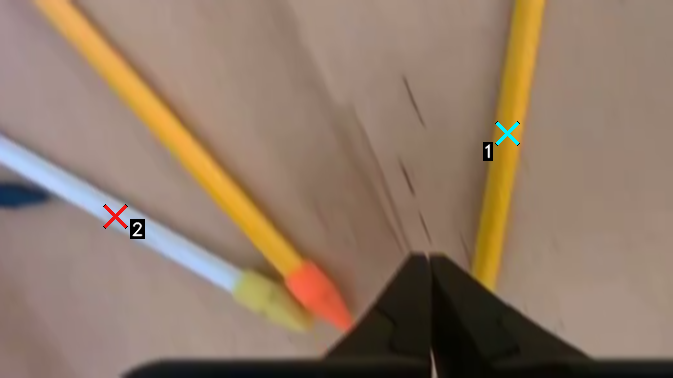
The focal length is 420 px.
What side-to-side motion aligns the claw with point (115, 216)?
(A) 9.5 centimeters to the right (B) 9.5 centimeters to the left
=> (B)
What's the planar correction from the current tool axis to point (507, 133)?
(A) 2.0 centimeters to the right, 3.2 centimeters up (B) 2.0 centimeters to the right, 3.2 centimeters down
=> (A)
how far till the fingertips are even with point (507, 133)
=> 1.7 centimeters
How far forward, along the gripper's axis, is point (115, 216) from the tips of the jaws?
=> 1.9 centimeters
